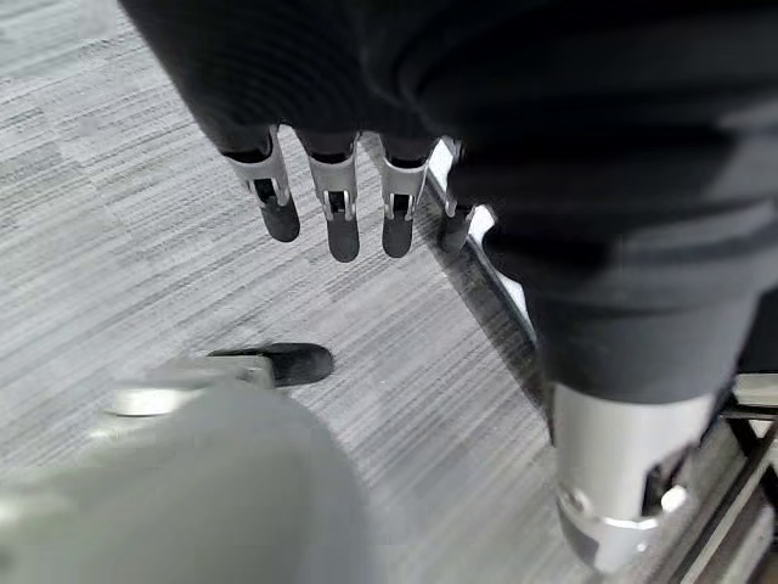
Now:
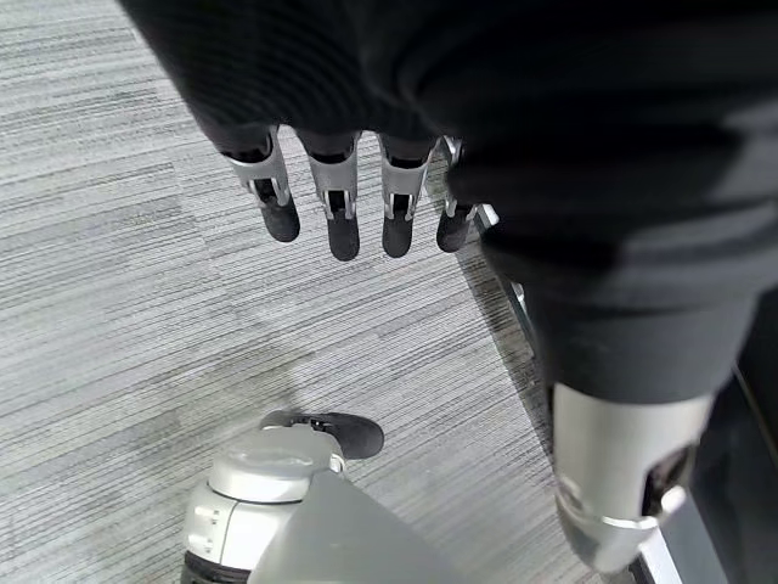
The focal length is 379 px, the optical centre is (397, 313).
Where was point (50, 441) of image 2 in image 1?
out of view
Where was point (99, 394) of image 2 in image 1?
[20, 364]
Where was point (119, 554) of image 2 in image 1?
hidden
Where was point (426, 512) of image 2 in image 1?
[386, 419]
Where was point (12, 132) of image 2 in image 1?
out of view
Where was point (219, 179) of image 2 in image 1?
[97, 117]
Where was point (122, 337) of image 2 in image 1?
[30, 302]
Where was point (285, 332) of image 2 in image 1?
[207, 271]
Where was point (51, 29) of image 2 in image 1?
out of view
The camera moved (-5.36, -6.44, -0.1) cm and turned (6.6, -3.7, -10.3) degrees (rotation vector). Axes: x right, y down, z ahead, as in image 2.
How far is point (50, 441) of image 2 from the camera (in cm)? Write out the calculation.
Match in image 1: out of view, so can't triangulate
Depth by eye ≈ 44.2 cm
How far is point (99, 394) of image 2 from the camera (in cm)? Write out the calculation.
Match in image 1: (20, 364)
Lens distortion: small
Corrected for the turn = (20, 364) rotated by (-6.6, 3.7, 10.3) degrees = (55, 341)
Disparity in y = 341 - 394 = -53 px
Pixels from centre = 341 - 313 = 28 px
Depth = (focal length · move down - pixels from centre · move ahead) / disparity = (379 · (-6.44) - 28 · (-0.1)) / (-53) = (-2440.76 - (-2.8)) / (-53) = -2437.96 / (-53) = 46.0 cm
